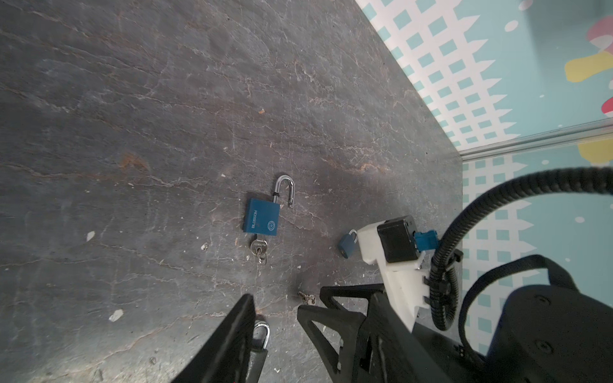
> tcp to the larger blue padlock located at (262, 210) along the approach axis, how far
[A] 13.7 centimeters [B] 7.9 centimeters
A
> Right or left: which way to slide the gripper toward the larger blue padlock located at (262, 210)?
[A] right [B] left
B
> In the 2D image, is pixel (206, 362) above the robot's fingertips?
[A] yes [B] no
B
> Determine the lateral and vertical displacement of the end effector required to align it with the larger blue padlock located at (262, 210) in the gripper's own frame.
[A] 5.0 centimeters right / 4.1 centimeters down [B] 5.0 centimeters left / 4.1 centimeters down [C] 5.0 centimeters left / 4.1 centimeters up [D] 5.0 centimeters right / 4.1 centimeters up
B
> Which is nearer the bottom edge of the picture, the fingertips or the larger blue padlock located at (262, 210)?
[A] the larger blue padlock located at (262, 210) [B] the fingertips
B
